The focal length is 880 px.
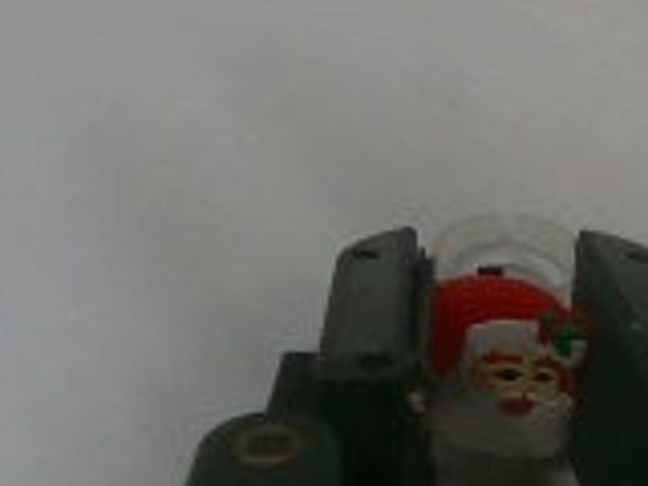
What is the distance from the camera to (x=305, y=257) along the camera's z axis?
12.4 centimetres

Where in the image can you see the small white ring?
(512,366)

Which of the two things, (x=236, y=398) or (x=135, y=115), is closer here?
(x=236, y=398)

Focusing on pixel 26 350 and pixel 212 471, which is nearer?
pixel 212 471

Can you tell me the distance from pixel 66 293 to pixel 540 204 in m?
0.068

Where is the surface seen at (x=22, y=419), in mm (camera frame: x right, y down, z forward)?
(-38, 22, 115)

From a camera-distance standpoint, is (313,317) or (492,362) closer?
(492,362)

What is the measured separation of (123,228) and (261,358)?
28mm

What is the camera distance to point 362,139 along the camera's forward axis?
0.437 feet

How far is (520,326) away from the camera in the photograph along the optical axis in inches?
3.13

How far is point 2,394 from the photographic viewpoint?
117mm

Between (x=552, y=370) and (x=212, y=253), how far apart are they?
0.057 metres

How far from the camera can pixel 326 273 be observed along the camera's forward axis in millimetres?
123

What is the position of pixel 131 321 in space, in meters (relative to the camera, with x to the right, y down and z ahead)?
(-0.025, 0.011, 0.121)

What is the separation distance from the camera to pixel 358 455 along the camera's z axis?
0.071 metres

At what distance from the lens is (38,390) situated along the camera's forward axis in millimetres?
117

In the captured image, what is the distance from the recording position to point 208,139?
0.134 metres

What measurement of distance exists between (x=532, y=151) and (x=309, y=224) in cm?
3.5
